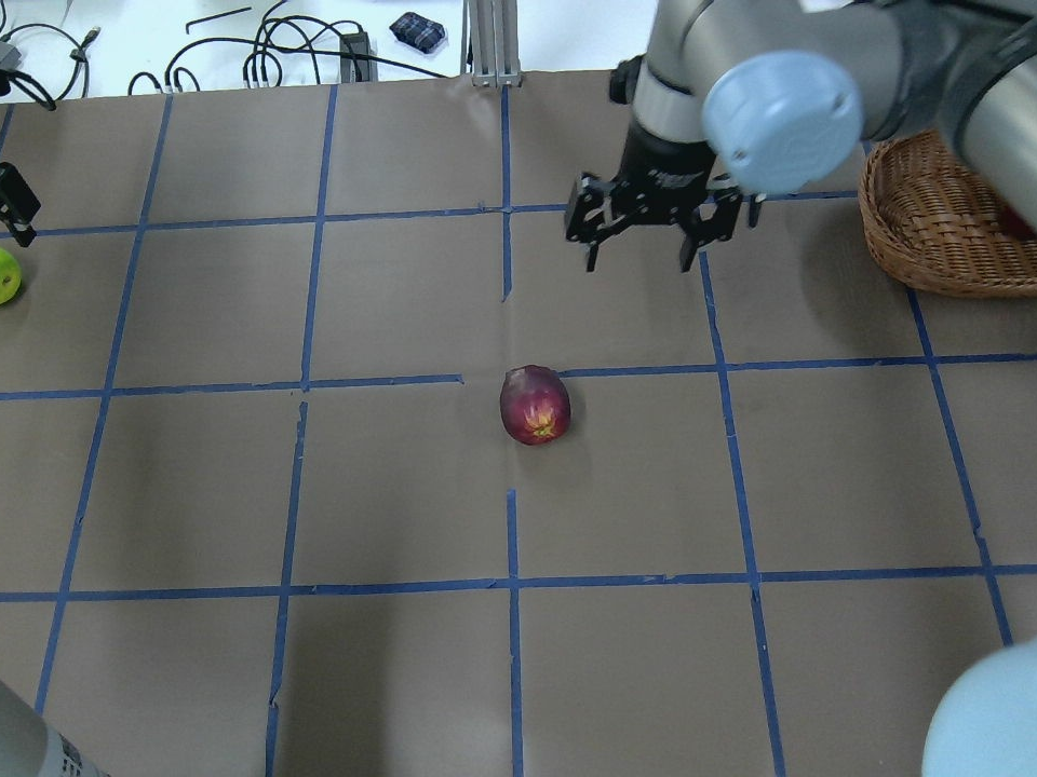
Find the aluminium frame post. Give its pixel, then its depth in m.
(489, 43), 0.999 m
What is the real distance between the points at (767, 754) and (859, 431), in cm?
35.4
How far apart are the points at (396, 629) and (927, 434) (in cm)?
61.2
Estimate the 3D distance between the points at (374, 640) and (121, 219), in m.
0.66
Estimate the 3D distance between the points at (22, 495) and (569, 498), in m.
0.62
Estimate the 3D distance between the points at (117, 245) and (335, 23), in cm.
53.0
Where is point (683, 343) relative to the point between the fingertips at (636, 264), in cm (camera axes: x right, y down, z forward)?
8.5, 6.7, 16.1
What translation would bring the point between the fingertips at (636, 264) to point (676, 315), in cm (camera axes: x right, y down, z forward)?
8.2, 3.2, 17.6
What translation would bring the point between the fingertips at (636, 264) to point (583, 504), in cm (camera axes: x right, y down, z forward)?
-4.1, 24.5, 8.5
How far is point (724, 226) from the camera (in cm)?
66.8
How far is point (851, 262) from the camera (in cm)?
92.2
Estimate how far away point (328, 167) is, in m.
1.03
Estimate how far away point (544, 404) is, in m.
0.79
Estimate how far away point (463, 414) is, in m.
0.87
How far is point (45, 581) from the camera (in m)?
0.81
